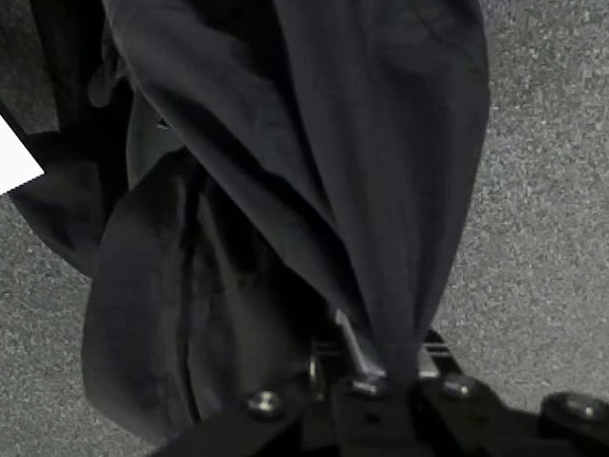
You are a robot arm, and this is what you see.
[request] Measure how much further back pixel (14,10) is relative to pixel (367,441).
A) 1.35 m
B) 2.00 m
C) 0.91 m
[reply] A) 1.35 m
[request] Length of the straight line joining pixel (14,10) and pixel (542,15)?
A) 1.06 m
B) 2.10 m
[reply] A) 1.06 m
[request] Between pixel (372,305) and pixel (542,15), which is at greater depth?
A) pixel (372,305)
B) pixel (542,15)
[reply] B) pixel (542,15)
